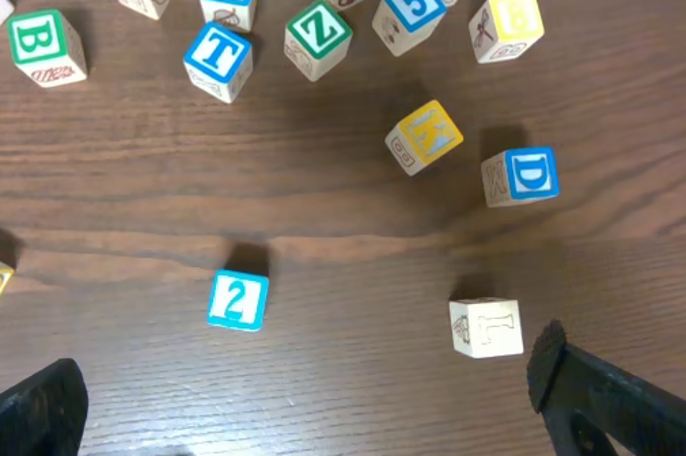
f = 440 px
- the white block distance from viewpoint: 25.0 cm
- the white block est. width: 3.9 cm
